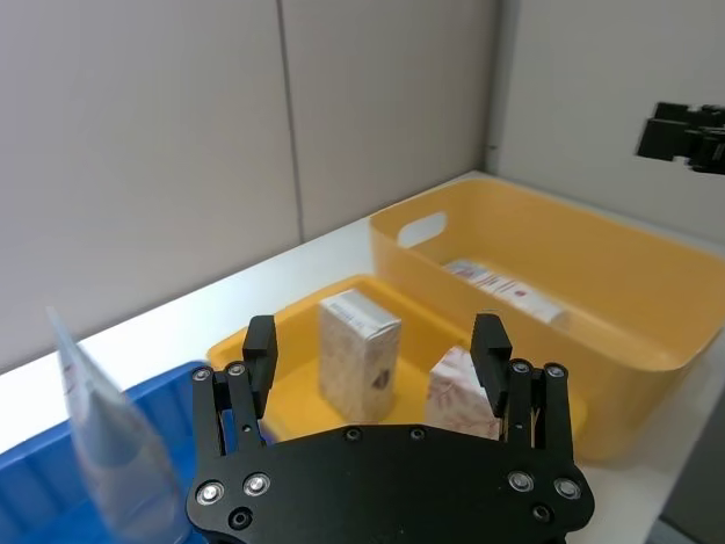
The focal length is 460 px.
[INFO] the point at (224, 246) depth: 23 in
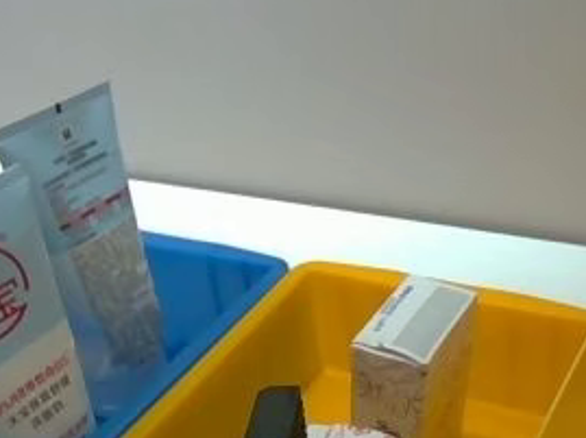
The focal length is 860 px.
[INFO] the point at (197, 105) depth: 29 in
